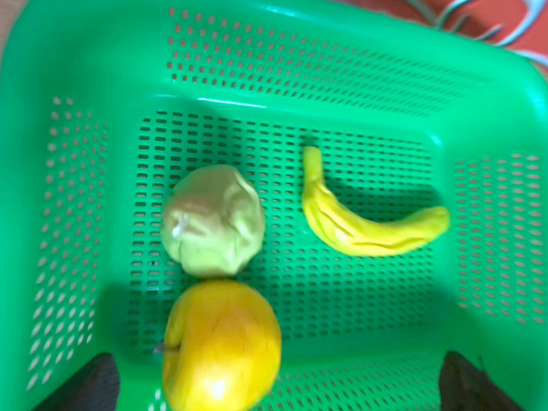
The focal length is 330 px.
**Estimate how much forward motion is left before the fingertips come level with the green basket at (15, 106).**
8.0 cm

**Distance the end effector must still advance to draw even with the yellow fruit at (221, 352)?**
6.1 cm

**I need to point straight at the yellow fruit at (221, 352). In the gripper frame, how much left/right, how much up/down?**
left by 2.8 cm, down by 7.1 cm

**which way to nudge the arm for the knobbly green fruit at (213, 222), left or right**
left

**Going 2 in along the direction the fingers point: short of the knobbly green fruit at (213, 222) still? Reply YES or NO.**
YES

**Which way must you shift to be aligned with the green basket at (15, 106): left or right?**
left

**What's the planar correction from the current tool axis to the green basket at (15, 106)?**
left by 11.2 cm, up by 5.3 cm

